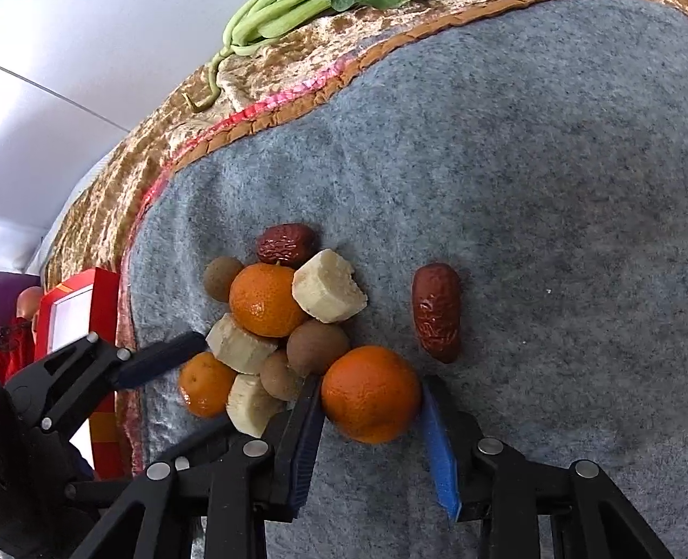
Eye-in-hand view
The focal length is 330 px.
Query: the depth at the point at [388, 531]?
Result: 9.6 cm.
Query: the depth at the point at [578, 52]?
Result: 8.7 cm.
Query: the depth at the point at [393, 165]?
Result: 12.2 cm.
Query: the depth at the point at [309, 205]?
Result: 14.8 cm.
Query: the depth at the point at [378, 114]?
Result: 12.5 cm.
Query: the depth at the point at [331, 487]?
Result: 11.4 cm.
